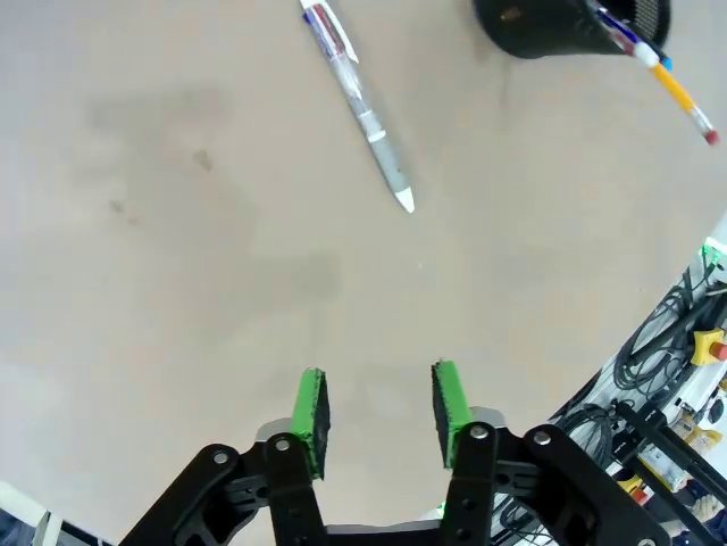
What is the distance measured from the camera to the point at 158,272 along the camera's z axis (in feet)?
0.75

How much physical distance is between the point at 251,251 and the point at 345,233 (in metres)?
0.06

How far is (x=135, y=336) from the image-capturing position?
0.24 m

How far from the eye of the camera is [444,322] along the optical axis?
30.2cm

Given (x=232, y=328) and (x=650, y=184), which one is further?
(x=650, y=184)

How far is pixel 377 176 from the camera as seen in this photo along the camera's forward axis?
0.24 m

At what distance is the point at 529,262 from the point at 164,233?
0.853 ft

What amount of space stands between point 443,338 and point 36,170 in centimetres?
30.3

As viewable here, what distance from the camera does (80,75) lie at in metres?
0.17

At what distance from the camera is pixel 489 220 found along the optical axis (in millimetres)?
277

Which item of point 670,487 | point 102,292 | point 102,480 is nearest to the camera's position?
point 102,292

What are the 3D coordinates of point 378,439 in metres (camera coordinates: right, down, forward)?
(0.014, 0.139, 0.335)

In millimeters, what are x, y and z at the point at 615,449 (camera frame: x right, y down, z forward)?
(567, 385, 745)

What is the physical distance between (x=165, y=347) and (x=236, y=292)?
0.06m

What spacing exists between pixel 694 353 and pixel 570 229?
0.70 meters

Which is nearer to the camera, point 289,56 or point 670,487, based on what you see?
point 289,56

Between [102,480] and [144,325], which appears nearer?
[144,325]

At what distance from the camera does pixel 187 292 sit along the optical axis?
0.784 ft

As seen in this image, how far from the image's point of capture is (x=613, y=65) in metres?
0.25

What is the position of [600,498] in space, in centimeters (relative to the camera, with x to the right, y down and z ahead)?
(5.4, 5.0, 7.3)

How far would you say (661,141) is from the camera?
0.30 metres

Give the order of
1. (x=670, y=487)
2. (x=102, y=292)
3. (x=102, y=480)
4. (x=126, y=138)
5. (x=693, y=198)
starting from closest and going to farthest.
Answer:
(x=126, y=138)
(x=102, y=292)
(x=102, y=480)
(x=693, y=198)
(x=670, y=487)

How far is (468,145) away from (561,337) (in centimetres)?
20.8
